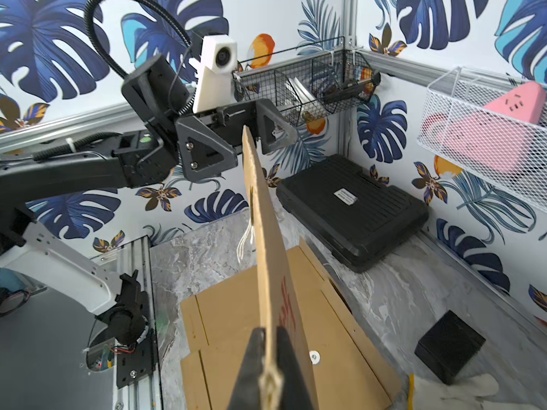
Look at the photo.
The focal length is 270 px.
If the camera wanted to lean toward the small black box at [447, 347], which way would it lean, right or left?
Right
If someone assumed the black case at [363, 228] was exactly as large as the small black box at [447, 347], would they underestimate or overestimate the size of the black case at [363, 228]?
Underestimate
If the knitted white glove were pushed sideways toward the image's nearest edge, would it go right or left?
Right
